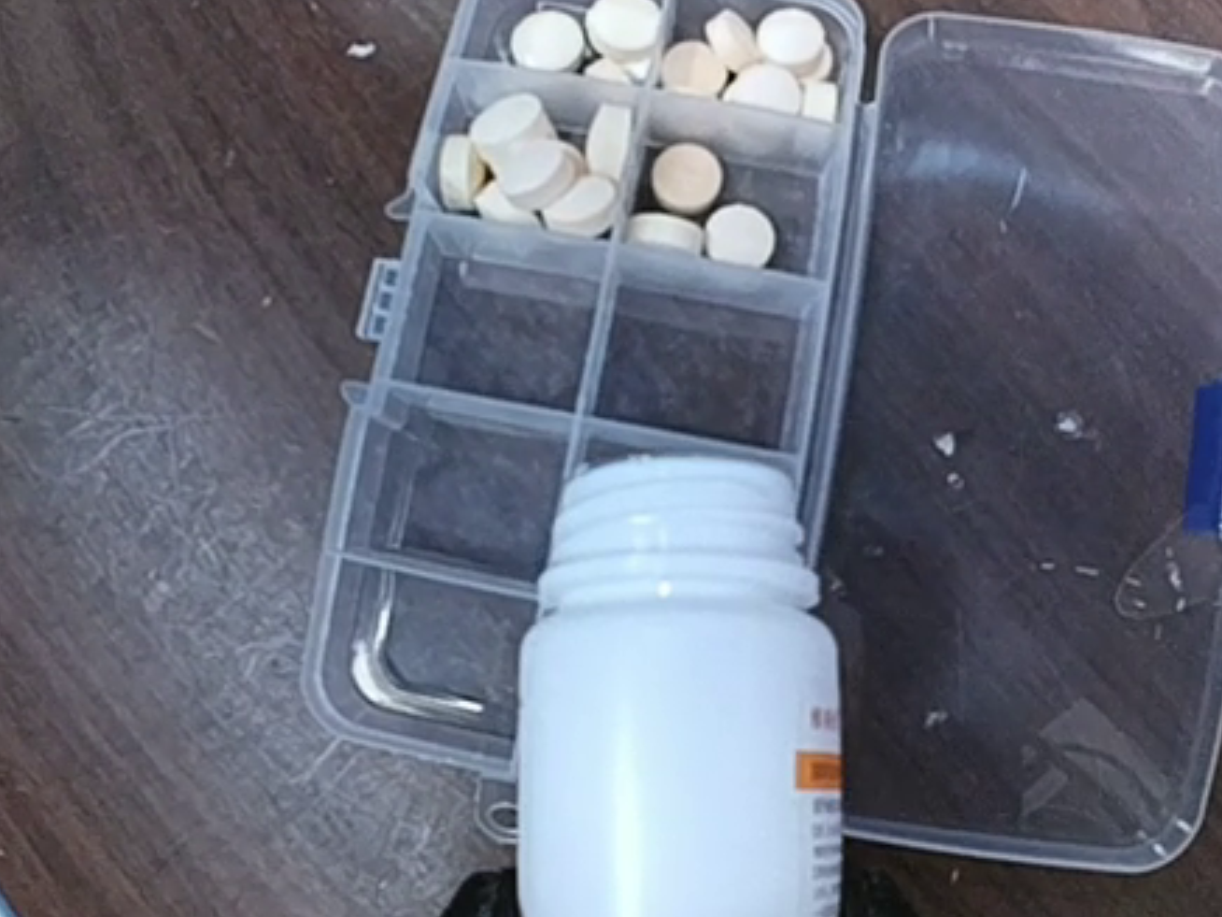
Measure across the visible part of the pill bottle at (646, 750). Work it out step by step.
True span: about 3.1 cm
Edge pixels: (517, 750), (839, 750)
Apparent span = 839 - 517 = 322 px
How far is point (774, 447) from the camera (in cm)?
14.3
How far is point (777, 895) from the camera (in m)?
0.07
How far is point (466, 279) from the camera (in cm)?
14.2
